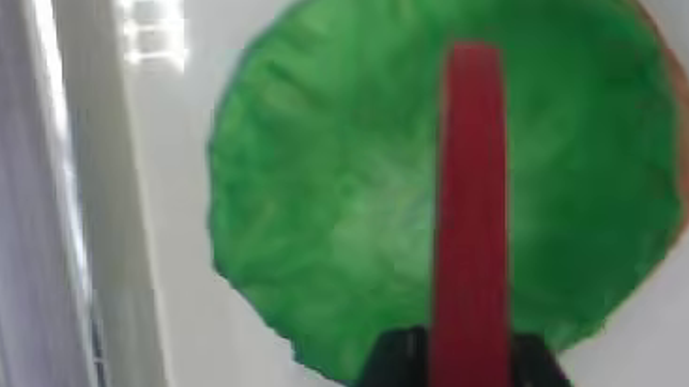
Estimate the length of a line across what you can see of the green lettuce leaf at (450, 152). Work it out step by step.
True span ≈ 11.9 cm
Edge pixels: (210, 193), (686, 113)
Span in pixels = √((686 - 210)² + (193 - 113)²) = 483 px
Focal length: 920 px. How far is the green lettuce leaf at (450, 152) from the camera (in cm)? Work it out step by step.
Distance from the camera = focal length × true span / span in pixels = 920 × 11.9 / 483 = 22.7 cm
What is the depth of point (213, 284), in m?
0.254
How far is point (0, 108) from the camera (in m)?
0.232
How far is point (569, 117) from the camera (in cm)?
22.5
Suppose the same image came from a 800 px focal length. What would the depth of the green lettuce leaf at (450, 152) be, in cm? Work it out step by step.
Distance from the camera = focal length × true span / span in pixels = 800 × 11.9 / 483 = 19.7 cm
